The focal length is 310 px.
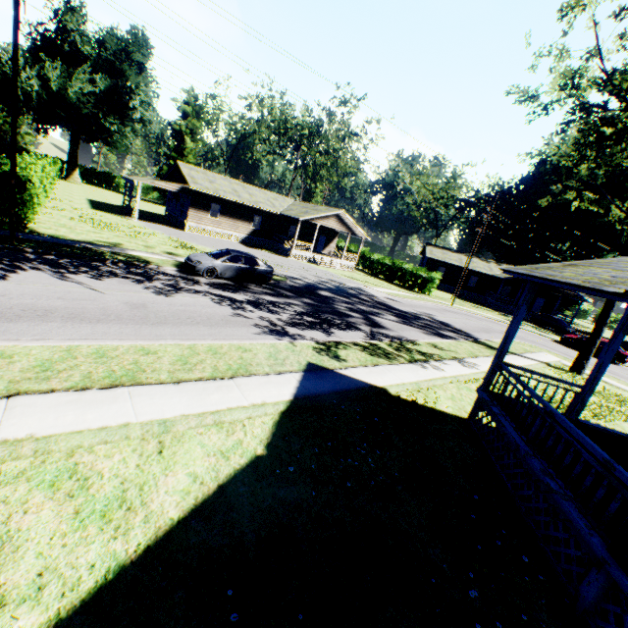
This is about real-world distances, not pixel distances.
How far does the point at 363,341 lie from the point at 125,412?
9.61m

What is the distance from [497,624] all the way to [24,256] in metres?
17.3

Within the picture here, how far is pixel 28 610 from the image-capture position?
303 centimetres

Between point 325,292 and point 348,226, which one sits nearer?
point 325,292

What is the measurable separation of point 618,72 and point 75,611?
2425cm

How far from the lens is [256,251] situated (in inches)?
1307

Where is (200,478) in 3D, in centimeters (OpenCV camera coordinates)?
(-179, 259, 496)

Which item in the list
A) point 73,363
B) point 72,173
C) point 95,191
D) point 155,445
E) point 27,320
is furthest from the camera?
point 72,173

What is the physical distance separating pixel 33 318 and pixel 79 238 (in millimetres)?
11791

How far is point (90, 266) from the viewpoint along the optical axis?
1348 centimetres

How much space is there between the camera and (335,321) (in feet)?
51.8

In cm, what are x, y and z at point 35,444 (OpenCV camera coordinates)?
(-409, 193, 462)

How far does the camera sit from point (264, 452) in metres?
5.86

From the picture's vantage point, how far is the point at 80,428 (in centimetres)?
512

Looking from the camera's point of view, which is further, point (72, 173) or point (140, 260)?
point (72, 173)

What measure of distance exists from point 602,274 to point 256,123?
277ft

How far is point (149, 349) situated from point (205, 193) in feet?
93.5

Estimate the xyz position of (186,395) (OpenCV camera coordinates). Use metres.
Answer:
(-2.70, 1.74, 6.68)

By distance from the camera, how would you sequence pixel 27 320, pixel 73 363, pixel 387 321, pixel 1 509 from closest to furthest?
pixel 1 509, pixel 73 363, pixel 27 320, pixel 387 321

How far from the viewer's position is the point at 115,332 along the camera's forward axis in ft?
28.4

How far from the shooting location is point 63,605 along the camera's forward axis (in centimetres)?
313

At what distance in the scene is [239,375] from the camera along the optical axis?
8.06 metres

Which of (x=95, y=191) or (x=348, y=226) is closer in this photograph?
(x=348, y=226)
